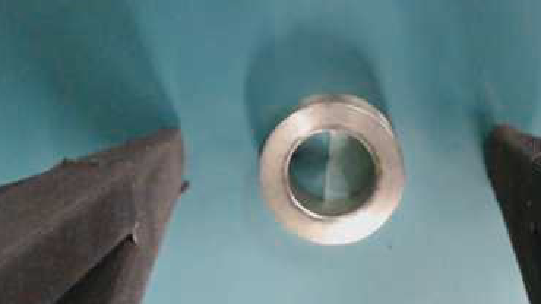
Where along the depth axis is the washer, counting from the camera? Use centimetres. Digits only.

14.9

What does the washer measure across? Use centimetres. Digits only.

2.3

